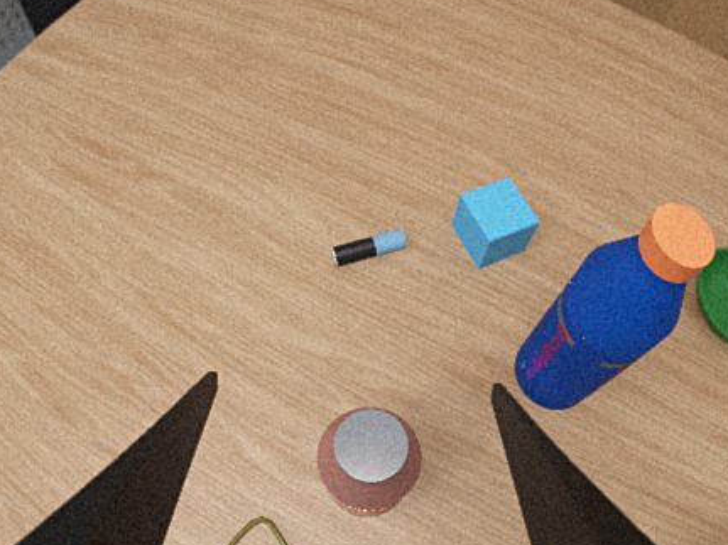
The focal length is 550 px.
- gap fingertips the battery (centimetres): 22.1
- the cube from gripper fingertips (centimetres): 22.2
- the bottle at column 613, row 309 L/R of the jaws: right
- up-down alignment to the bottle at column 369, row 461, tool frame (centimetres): down 5.8
